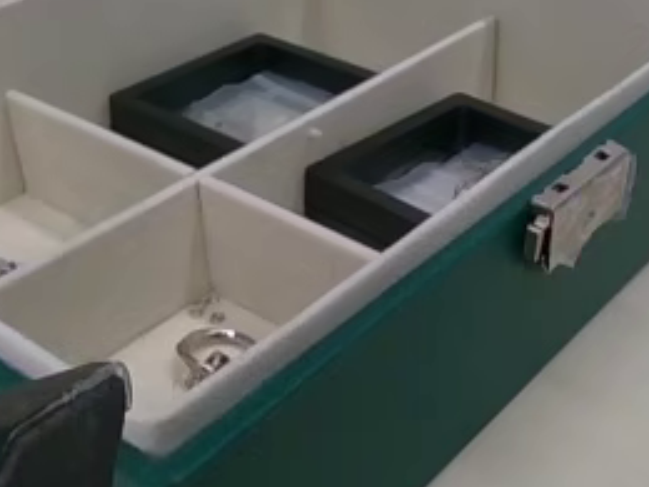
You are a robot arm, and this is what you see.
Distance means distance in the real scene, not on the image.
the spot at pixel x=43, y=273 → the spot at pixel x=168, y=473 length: 0.09 meters
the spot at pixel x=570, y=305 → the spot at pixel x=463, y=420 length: 0.05 meters
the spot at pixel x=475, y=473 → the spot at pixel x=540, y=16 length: 0.15 meters
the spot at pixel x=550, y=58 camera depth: 0.30 meters
